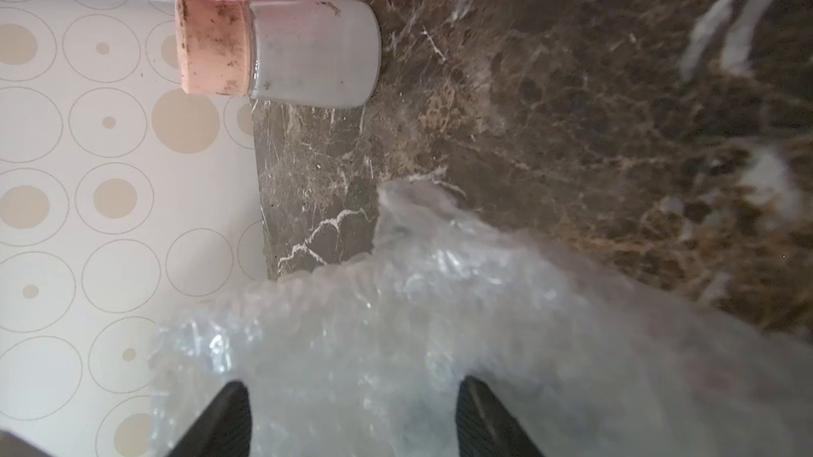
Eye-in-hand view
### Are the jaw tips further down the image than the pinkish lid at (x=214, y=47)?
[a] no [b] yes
[b]

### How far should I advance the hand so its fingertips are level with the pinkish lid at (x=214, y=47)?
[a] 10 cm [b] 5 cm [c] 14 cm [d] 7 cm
[c]

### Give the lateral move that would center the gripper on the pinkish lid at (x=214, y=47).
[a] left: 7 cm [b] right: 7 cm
[a]

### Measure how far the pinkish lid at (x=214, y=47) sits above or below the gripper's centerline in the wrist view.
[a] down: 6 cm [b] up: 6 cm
[b]

